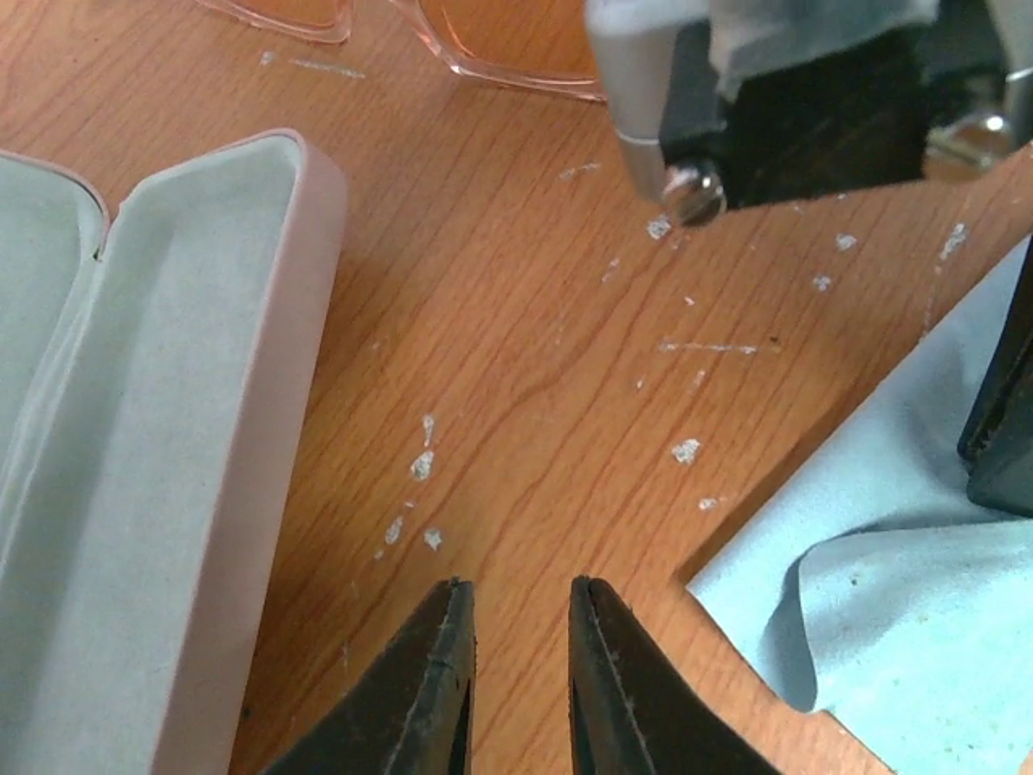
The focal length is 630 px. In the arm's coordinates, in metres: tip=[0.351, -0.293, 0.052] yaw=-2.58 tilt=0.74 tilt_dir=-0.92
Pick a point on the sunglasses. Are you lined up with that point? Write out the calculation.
Sunglasses: pixel (467, 49)
Going straight down, the gripper lands at: (536, 611)
Error right in the picture ≈ -0.017 m
Error up in the picture ≈ 0.148 m
Picture right, in the arm's axes = (cos(yaw), sin(yaw)) = (cos(-2.58), sin(-2.58)) = (-0.846, -0.533)
Picture up, in the arm's axes = (-sin(yaw), cos(yaw)) = (0.533, -0.846)
Move = error right × picture right + error up × picture up = -0.017 × (-0.846, -0.533) + 0.148 × (0.533, -0.846) = (0.093, -0.116) m
Target = tip + move = (0.351, -0.293) + (0.093, -0.116) = (0.444, -0.409) m
Distance to move = √(0.093² + (-0.116)²) = 0.149 m
Lined up (within 0.02 m)? 0.149 ≥ 0.02, so no
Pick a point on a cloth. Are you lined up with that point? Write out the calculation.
Cloth: pixel (904, 598)
Going straight down, the gripper lands at: (536, 611)
Error right in the picture ≈ 0.075 m
Error up in the picture ≈ 0.003 m
Picture right, in the arm's axes = (cos(yaw), sin(yaw)) = (cos(-2.58), sin(-2.58)) = (-0.846, -0.533)
Picture up, in the arm's axes = (-sin(yaw), cos(yaw)) = (0.533, -0.846)
Move = error right × picture right + error up × picture up = 0.075 × (-0.846, -0.533) + 0.003 × (0.533, -0.846) = (-0.062, -0.043) m
Target = tip + move = (0.351, -0.293) + (-0.062, -0.043) = (0.289, -0.336) m
Distance to move = √((-0.062)² + (-0.043)²) = 0.075 m
Lined up (within 0.02 m)? 0.075 ≥ 0.02, so no
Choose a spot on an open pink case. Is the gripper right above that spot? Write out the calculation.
Open pink case: pixel (196, 420)
Going straight down, the gripper lands at: (536, 611)
Error right in the picture ≈ -0.072 m
Error up in the picture ≈ 0.039 m
Picture right, in the arm's axes = (cos(yaw), sin(yaw)) = (cos(-2.58), sin(-2.58)) = (-0.846, -0.533)
Picture up, in the arm's axes = (-sin(yaw), cos(yaw)) = (0.533, -0.846)
Move = error right × picture right + error up × picture up = -0.072 × (-0.846, -0.533) + 0.039 × (0.533, -0.846) = (0.082, 0.005) m
Target = tip + move = (0.351, -0.293) + (0.082, 0.005) = (0.433, -0.288) m
Distance to move = √(0.082² + 0.005²) = 0.082 m
Lined up (within 0.02 m)? 0.082 ≥ 0.02, so no
